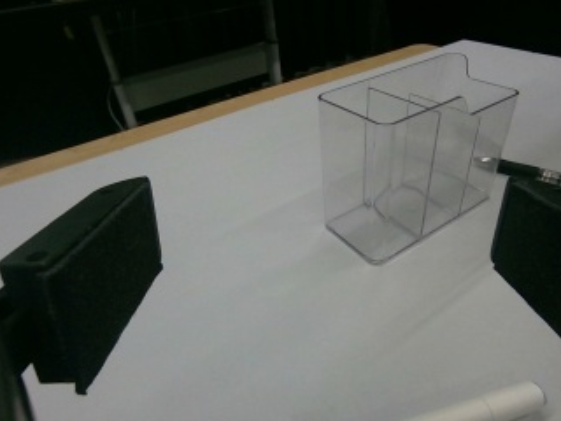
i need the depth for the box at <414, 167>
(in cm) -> 22.2 cm
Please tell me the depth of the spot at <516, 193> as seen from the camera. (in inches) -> 2.9 in
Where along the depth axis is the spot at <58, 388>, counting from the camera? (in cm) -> 21.1 cm
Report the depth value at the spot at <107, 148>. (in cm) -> 49.6 cm
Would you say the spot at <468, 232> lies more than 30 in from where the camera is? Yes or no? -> no
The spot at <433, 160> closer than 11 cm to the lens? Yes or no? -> no
